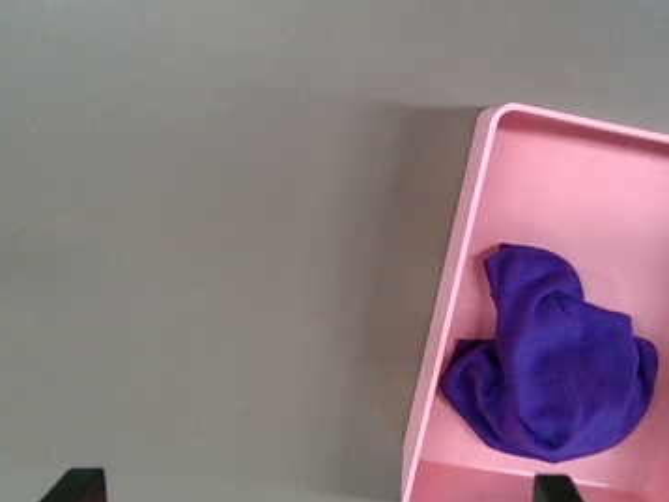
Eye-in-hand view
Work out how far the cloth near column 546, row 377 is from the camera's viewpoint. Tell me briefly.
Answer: That's 533 mm.
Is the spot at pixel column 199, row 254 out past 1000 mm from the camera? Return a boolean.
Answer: false
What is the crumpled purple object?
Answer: The crumpled purple object is a piece of cloth.
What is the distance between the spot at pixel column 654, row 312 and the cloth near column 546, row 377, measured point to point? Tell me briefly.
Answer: Looks like 123 mm.
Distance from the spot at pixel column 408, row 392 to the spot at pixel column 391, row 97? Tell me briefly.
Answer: Close to 244 mm.
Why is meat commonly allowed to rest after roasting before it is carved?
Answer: Resting helps the meat retain its juices when it is carved.
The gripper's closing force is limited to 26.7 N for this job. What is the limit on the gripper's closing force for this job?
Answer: The gripper's closing force is limited to 26.7 N.
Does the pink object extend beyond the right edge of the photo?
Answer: Yes, the pink object is cut off by the right edge of the photo.
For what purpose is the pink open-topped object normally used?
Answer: Holding or storing items
